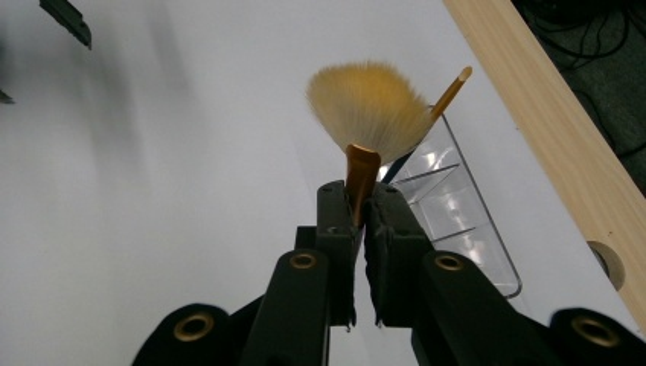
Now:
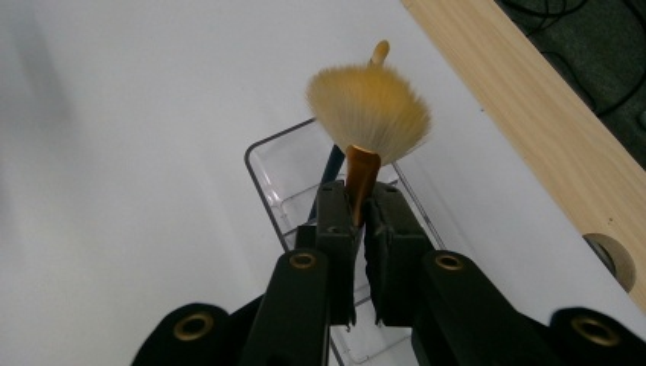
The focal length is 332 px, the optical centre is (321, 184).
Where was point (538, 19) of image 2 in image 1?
[571, 58]
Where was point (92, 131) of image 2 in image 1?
[204, 100]
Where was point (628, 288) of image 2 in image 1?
[618, 288]
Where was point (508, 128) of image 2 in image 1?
[535, 147]
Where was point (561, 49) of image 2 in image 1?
[589, 89]
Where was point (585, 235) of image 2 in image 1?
[588, 241]
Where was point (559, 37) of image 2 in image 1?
[589, 78]
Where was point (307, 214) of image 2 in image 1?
hidden
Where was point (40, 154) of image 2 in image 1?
[163, 112]
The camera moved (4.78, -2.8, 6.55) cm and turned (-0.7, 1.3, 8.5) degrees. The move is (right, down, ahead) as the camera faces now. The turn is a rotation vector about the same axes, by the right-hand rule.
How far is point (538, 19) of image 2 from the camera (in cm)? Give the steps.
Match in image 1: (571, 58)
Lens distortion: small
Corrected for the turn = (571, 58) rotated by (0.7, -1.3, -8.5) degrees = (539, 21)
Disparity in y = 21 - 19 = 2 px, too small to triangulate
Estimated depth: about 130.0 cm
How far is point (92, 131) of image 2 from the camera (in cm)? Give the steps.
Match in image 1: (204, 100)
Lens distortion: small
Corrected for the turn = (204, 100) rotated by (0.7, -1.3, -8.5) degrees = (184, 114)
Disparity in x = 184 - 92 = 92 px
Pixels from centre = 184 - 321 = -137 px
Depth = (focal length * move right - pixels from centre * move ahead) / disparity = (332 * 4.78 - (-137) * 6.55) / 92 = (1586.96 - (-897.35)) / 92 = 2484.31 / 92 = 27.0 cm
